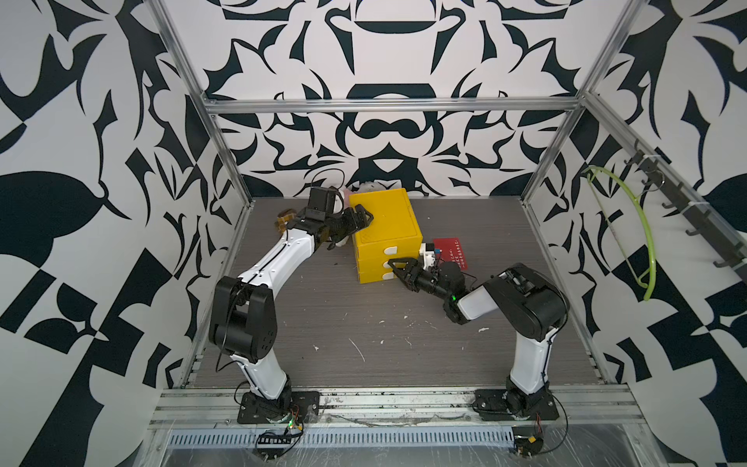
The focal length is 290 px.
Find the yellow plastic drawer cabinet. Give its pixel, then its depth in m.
(393, 232), 0.842 m
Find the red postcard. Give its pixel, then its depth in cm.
(451, 250), 106.3 cm
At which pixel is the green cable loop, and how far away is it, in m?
(650, 285), 0.674 m
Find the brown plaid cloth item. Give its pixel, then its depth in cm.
(281, 222), 112.6 cm
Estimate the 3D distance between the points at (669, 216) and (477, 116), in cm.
58.2
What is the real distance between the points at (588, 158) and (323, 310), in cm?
95.8
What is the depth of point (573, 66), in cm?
87.8
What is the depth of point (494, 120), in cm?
101.5
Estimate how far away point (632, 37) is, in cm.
77.7
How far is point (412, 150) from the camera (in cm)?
109.9
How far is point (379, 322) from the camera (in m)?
0.897
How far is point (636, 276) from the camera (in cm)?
72.4
